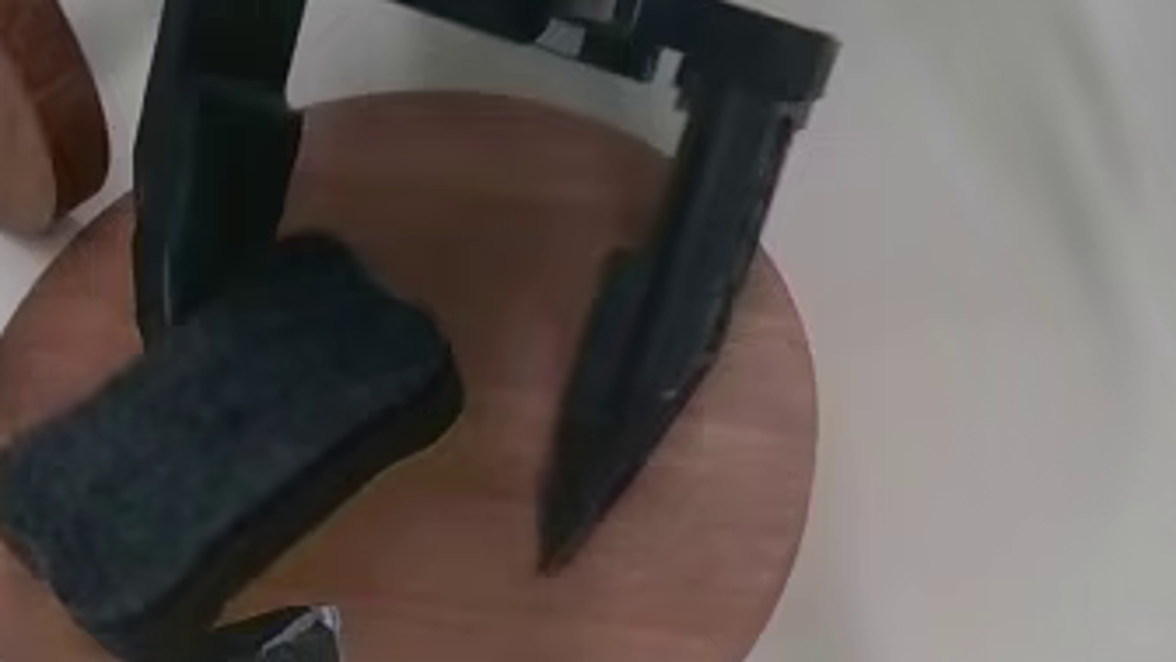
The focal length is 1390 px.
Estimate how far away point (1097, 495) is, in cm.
23.2
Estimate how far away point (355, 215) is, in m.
0.247
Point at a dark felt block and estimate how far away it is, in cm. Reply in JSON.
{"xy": [148, 502], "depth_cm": 19.7}
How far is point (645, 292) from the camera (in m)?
0.181
